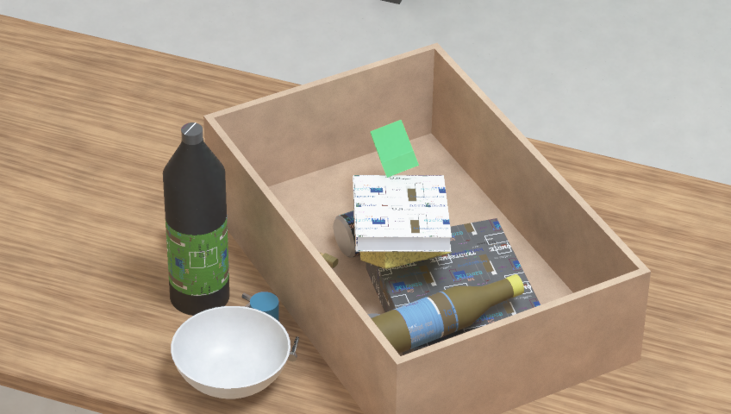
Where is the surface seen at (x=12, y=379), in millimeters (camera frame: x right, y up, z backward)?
(-500, -243, -3343)

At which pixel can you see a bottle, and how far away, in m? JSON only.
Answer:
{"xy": [443, 312], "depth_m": 3.284}

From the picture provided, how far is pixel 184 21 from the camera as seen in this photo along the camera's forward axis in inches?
219.28

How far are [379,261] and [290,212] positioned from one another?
28.4cm

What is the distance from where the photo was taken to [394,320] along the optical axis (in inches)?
128.53

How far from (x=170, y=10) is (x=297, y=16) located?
304mm

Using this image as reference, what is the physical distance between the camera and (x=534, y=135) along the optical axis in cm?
525.4

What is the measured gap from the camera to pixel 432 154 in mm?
3720

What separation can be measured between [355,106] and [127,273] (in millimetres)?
446

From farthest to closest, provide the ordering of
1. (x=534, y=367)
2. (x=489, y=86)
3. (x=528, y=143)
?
(x=489, y=86), (x=528, y=143), (x=534, y=367)

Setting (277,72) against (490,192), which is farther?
(277,72)

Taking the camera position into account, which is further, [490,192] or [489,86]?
[489,86]

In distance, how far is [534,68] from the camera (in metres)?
5.444

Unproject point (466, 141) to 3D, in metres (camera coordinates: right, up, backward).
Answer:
(0.157, 0.102, -3.650)

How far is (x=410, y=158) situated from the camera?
3.486 metres

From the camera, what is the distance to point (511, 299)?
3.383 meters

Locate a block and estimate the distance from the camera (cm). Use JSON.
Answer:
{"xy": [394, 148], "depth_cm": 350.0}

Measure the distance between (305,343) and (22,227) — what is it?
0.501 meters

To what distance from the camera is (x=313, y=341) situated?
11.109 ft
